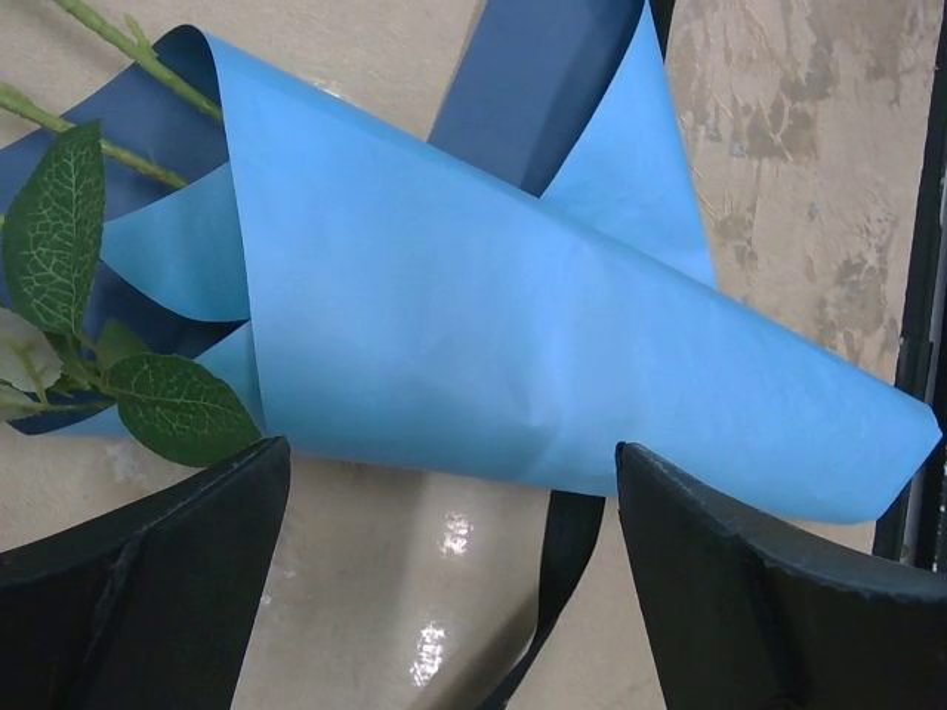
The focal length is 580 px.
Q: How far must the arm move sideways so the gripper is aligned with the broad leaf at pixel (56, 213)?
A. left 9.0 cm
B. right 9.0 cm
A: A. left 9.0 cm
Q: Could you work out how far sideways the hand has to go to line up with the thin green stem at pixel (136, 48)?
A. left 10.5 cm
B. right 10.5 cm
A: A. left 10.5 cm
Q: What is the distance between the camera and the broad leaf at pixel (56, 213)?
A. 8.3 cm
B. 13.2 cm
A: B. 13.2 cm
Q: Along the approach axis only, how far from the fingertips to the thin green stem at pixel (136, 48)?
A. 22.3 cm
B. 12.3 cm
A: B. 12.3 cm
Q: How far must you still advance to be level with the paper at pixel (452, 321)?
A. 1.1 cm
B. 2.0 cm
C. 3.6 cm
D. 6.5 cm
A: C. 3.6 cm
